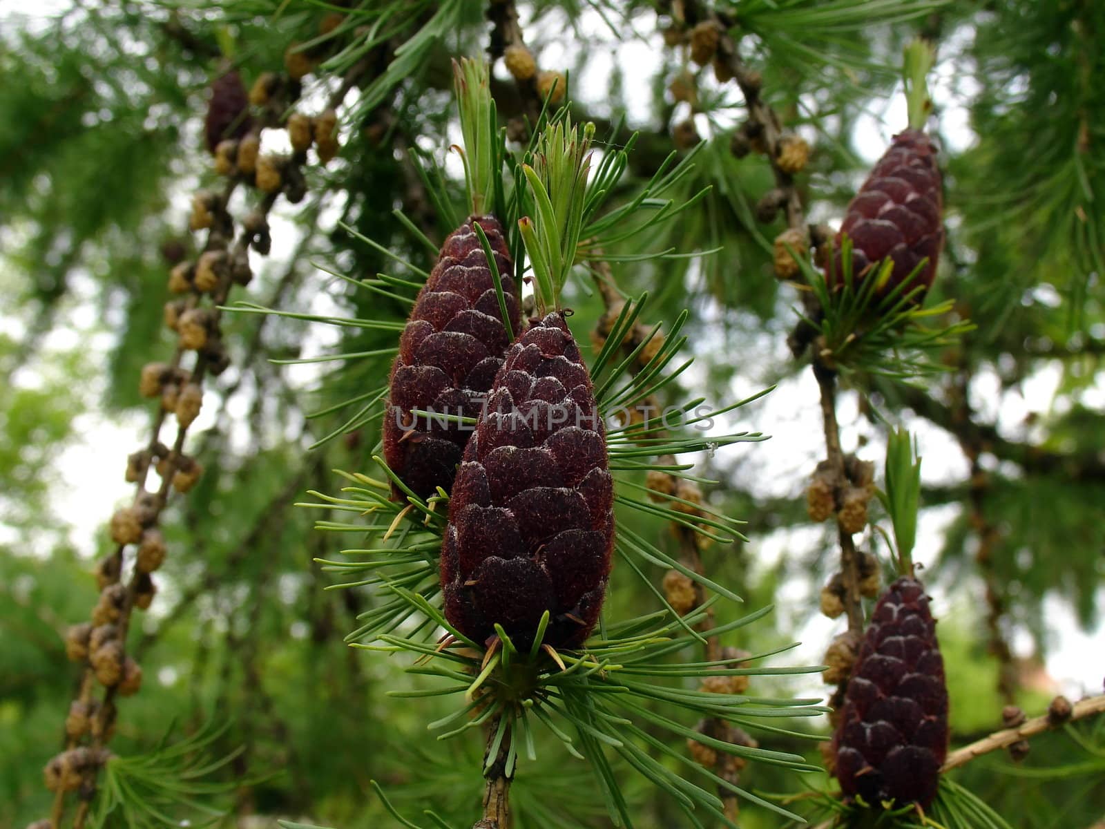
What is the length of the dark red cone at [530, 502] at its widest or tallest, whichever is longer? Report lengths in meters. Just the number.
0.034
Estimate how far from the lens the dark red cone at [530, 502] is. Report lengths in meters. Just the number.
0.133
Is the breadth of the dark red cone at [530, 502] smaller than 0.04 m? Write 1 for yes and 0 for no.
1
